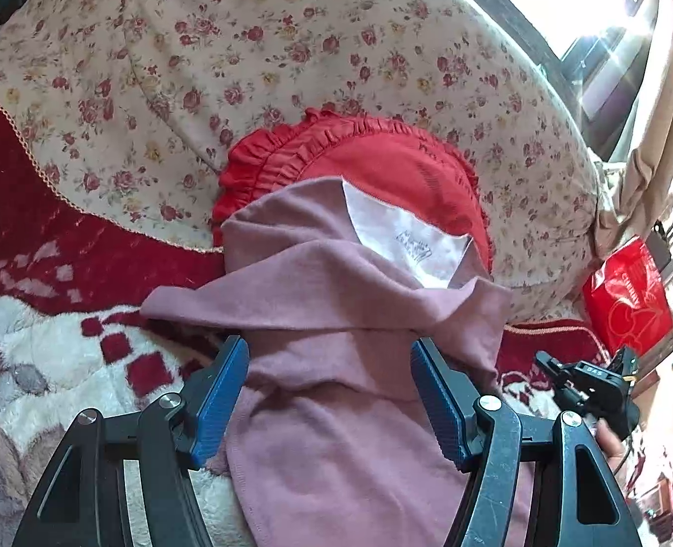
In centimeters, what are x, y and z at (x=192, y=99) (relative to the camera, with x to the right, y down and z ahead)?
(-17.5, -21.3, 29.6)

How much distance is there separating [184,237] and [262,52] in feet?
0.881

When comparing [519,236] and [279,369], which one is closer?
[279,369]

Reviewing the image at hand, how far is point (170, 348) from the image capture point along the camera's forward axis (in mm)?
181

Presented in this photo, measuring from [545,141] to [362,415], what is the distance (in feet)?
2.116

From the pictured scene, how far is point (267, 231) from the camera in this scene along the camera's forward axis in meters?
0.243

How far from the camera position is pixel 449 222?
1.163ft

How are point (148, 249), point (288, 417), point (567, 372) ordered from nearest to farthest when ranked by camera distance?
point (288, 417) < point (148, 249) < point (567, 372)

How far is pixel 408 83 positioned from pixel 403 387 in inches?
16.39

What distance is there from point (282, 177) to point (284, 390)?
206 mm

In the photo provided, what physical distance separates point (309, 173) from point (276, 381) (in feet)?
0.673

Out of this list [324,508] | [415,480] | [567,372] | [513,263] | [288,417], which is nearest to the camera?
[324,508]

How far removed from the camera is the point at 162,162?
31.2 cm

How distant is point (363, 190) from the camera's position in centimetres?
30.5

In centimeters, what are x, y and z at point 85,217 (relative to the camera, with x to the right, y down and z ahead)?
(-24.4, -5.4, 21.7)

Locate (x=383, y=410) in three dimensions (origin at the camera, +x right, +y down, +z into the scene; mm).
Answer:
(38, 109, 222)

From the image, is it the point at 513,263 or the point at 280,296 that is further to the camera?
the point at 513,263

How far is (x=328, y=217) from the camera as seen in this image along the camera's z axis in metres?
0.278

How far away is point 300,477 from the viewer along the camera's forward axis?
14.7cm

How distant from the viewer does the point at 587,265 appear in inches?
27.73

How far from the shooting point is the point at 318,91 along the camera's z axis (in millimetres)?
352

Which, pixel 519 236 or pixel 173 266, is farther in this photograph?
pixel 519 236

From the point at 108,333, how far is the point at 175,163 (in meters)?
0.240
